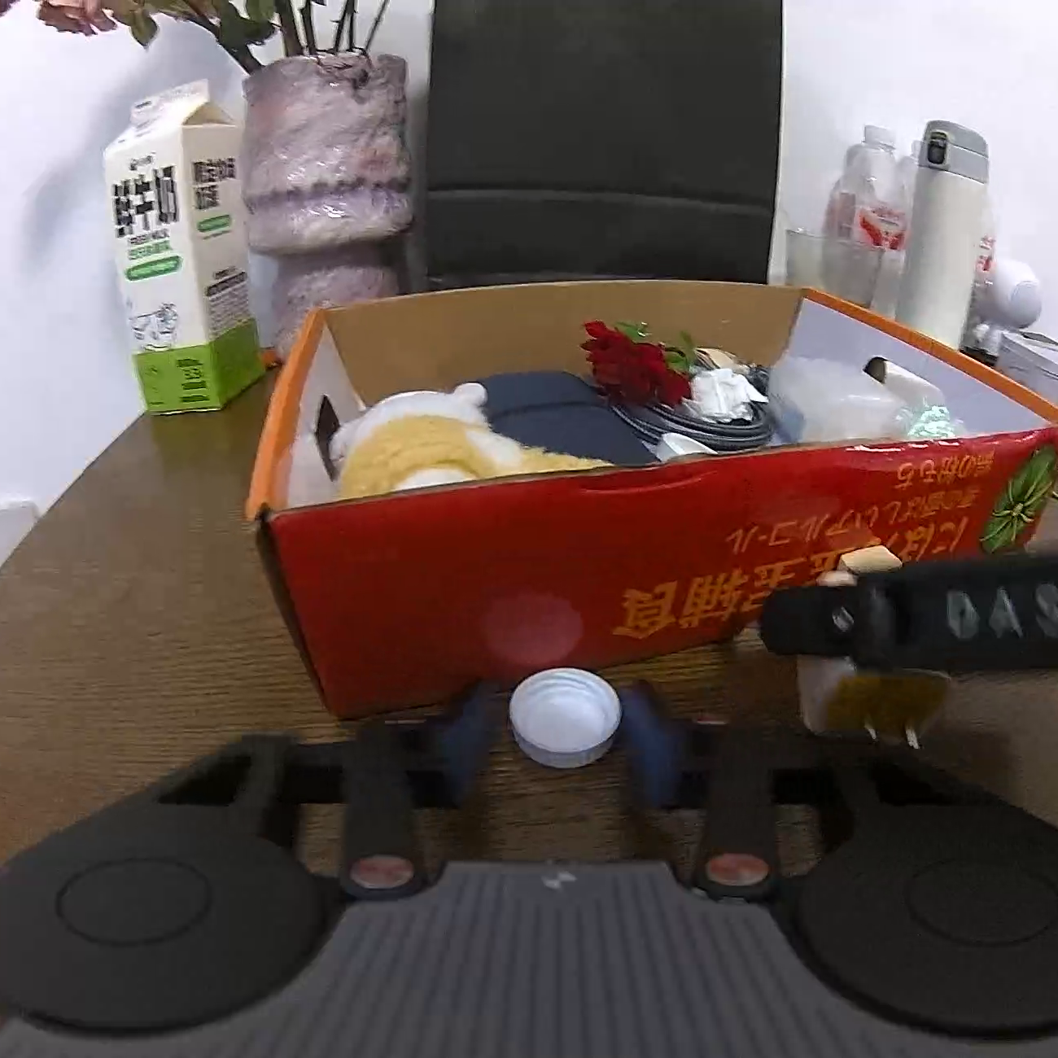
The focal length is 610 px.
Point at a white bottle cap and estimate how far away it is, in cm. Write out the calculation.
Pixel: (566, 717)
Edges: (565, 668), (565, 768)
Size in the image = 768 - 668 = 100 px
Actual size: about 2.6 cm
Distance from the camera = focal length * actual size / size in the image = 610 * 2.6 / 100 = 15.9 cm
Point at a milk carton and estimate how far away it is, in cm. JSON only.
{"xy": [177, 253], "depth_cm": 29.3}
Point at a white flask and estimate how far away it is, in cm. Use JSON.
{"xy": [946, 229], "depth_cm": 36.4}
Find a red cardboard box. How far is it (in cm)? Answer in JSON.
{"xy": [487, 587], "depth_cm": 14.8}
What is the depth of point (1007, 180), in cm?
44.6
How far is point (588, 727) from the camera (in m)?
0.15
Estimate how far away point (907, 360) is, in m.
0.30
